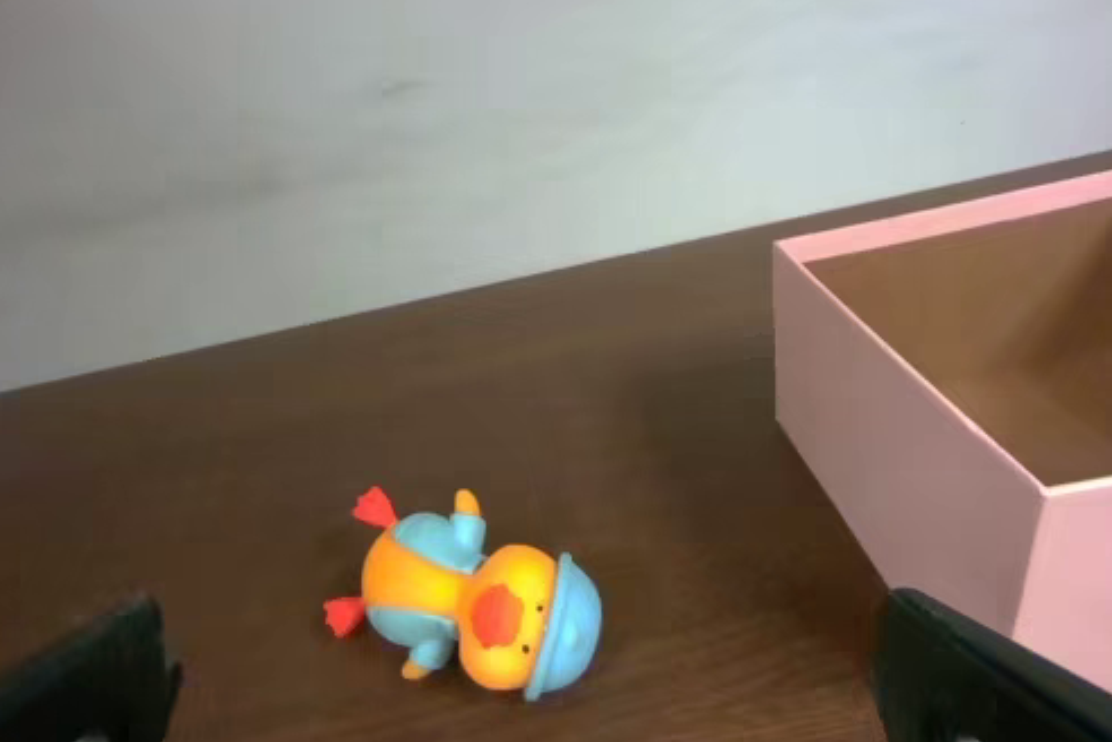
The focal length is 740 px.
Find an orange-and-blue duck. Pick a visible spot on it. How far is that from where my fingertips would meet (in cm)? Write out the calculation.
Where the fingertips would meet: at (523, 632), depth: about 9.5 cm
Orange-and-blue duck: at (505, 607), depth: about 26.9 cm
Ahead = object depth - fingertip depth = 26.9 - 9.5 = 17.4 cm
Right of the fingertips: about -0.8 cm
Down from the fingertips: about 5.2 cm
Distance = sqrt(ahead^2 + right^2 + down^2) = sqrt(17.4^2 + (-0.8)^2 + 5.2^2) = 18.2 cm
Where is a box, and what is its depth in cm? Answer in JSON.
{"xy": [1015, 324], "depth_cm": 36.3}
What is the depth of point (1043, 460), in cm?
32.6
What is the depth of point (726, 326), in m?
0.49
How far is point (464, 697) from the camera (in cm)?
28.3
